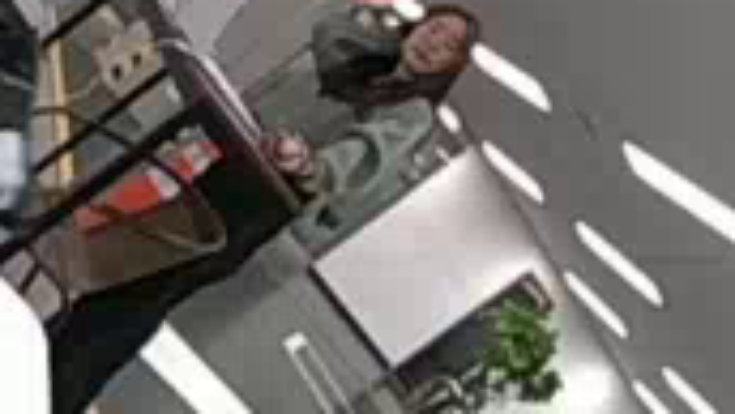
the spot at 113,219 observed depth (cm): 226
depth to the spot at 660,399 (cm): 802
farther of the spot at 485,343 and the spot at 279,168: spot at 485,343
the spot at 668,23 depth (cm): 426
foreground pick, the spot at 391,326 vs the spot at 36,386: spot at 36,386
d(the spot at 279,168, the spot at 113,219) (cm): 48
